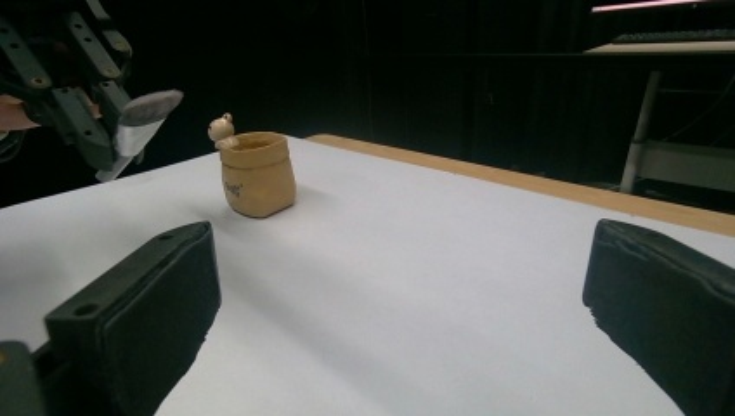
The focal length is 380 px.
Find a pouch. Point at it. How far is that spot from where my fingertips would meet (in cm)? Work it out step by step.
Where the fingertips would meet: pixel (396, 229), depth ≈ 11.2 cm
Pouch: pixel (257, 174), depth ≈ 38.7 cm
Ahead = object depth - fingertip depth = 38.7 - 11.2 = 27.5 cm
Right of the fingertips ≈ -12.1 cm
Down from the fingertips ≈ -4.1 cm
Straight-line distance = √(ahead² + right² + down²) = √(27.5² + (-12.1)² + (-4.1)²) = 30.3 cm
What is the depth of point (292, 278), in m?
0.305
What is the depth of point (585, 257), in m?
0.306
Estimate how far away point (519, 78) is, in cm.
194.0
